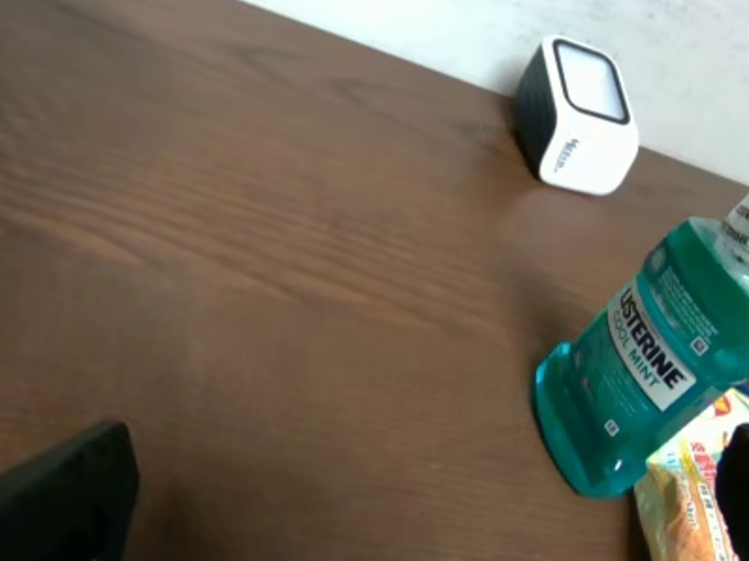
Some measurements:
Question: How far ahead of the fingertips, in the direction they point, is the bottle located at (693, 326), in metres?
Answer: approx. 0.134 m

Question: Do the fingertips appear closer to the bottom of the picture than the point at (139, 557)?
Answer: no

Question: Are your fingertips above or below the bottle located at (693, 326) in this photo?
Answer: below

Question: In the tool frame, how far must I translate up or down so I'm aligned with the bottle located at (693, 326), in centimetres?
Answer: down by 6.5 cm

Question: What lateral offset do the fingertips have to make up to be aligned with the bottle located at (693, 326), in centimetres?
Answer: right by 10.8 cm

